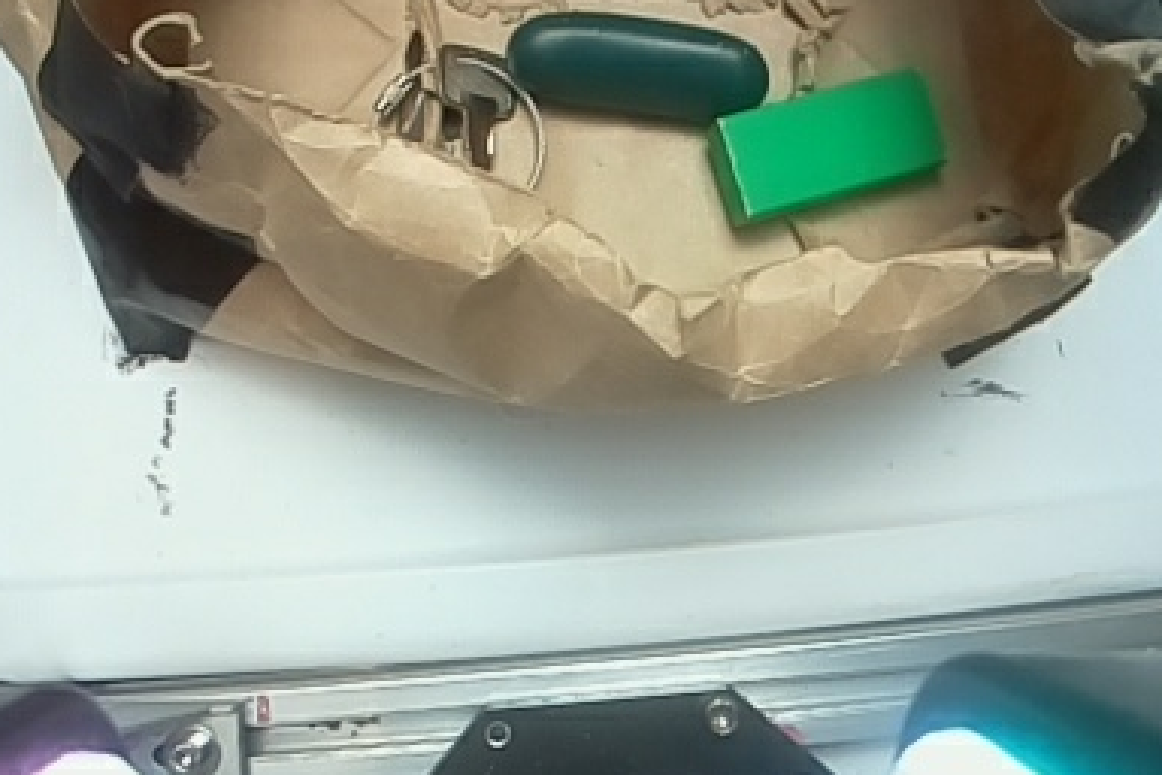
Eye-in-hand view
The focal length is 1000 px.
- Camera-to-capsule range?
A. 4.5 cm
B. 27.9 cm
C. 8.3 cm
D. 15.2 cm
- B
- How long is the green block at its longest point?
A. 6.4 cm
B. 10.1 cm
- A
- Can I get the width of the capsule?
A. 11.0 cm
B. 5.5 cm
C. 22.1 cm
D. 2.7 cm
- D
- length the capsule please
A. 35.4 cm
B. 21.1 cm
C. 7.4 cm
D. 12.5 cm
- C
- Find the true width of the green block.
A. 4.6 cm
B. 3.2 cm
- B
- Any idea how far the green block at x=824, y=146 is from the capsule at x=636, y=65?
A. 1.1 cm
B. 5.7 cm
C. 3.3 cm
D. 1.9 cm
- B
